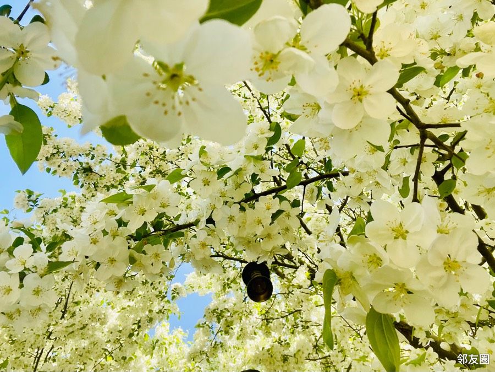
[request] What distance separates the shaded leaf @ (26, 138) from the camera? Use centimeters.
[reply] About 28.2cm.
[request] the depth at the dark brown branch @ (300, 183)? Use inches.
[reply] I'd estimate 22.6in.
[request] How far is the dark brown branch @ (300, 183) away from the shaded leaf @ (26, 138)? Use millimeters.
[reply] ~366mm
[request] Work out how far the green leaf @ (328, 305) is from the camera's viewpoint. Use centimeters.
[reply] I'd estimate 25.6cm.
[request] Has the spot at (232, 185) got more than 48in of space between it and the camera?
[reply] no
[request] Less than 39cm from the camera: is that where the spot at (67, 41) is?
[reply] yes
